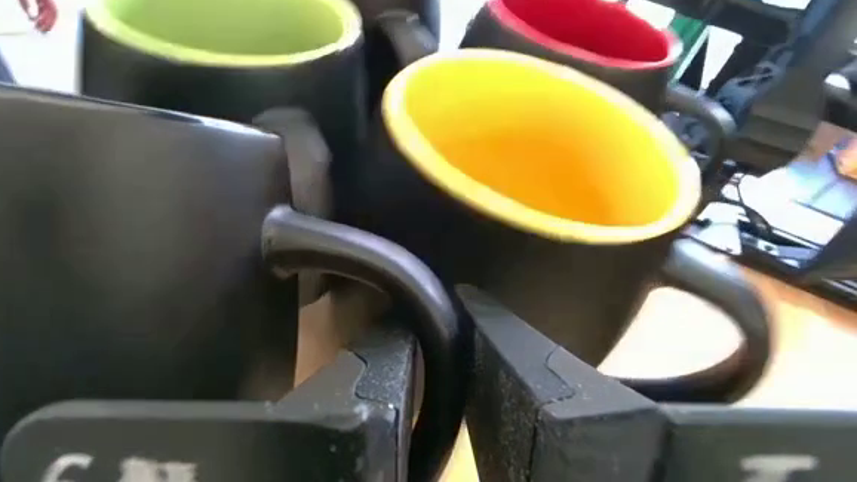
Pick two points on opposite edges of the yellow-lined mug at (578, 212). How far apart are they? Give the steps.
Actual size: about 11.9 cm
Edges: (382, 106), (765, 314)
Size in pixels = sqrt((765 - 382)^2 + (314 - 106)^2) = 436 px
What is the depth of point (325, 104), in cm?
15.0
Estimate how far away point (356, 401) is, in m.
0.058
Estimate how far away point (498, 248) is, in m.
0.109
